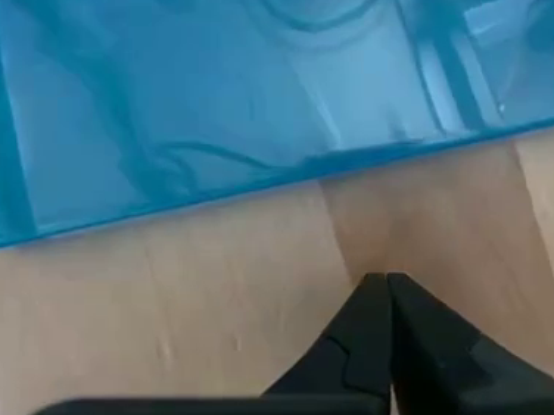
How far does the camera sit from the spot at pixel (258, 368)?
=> Maybe 11.7cm.
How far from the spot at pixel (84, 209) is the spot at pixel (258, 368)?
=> I get 5.6cm.
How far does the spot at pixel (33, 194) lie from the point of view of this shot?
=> Depth: 12.2cm.
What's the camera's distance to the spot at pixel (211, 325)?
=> 11.9cm from the camera.
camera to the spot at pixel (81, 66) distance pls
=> 12.1cm, roughly.
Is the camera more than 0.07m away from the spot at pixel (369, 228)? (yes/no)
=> yes
